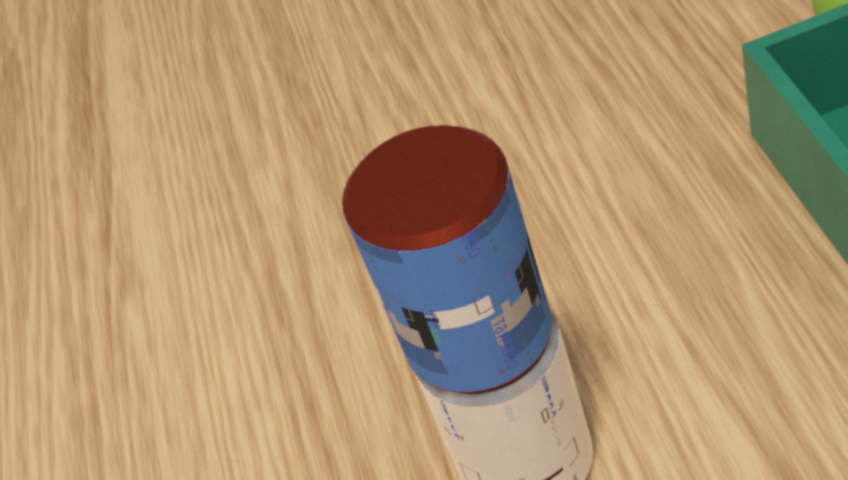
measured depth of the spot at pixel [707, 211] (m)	0.798
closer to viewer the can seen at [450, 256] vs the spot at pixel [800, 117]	can seen at [450, 256]
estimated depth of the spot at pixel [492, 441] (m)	0.632
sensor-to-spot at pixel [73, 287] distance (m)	0.899
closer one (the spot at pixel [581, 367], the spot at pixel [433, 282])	spot at pixel [433, 282]
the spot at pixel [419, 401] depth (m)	0.756
